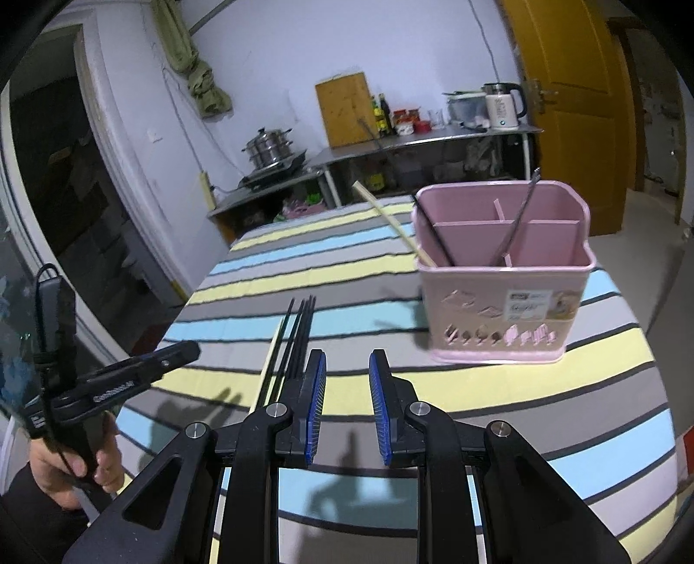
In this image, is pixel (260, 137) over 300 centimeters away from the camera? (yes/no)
No.
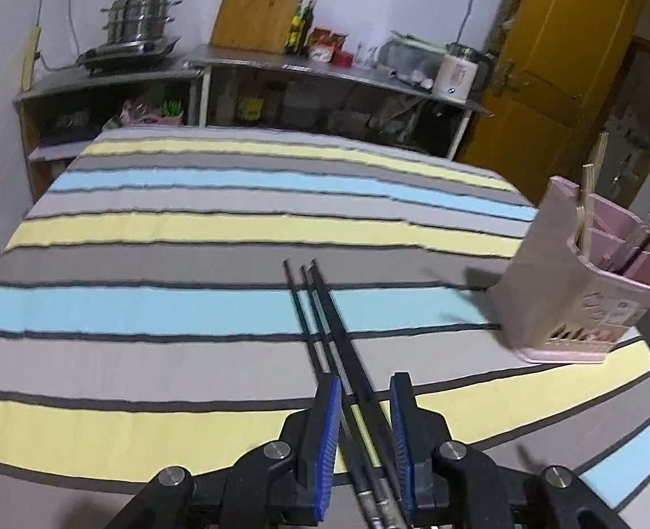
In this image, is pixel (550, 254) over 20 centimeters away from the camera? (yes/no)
Yes.
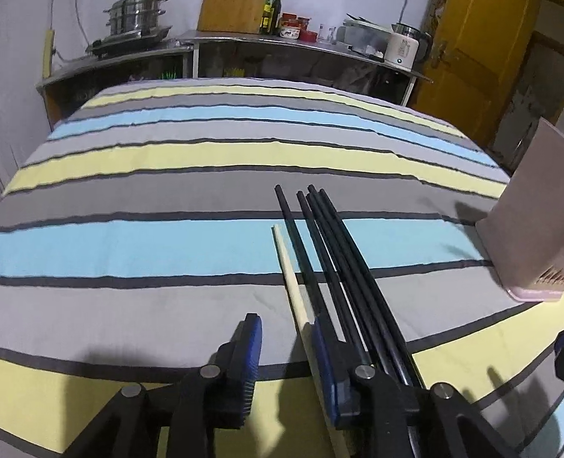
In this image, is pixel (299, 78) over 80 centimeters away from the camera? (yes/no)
Yes.
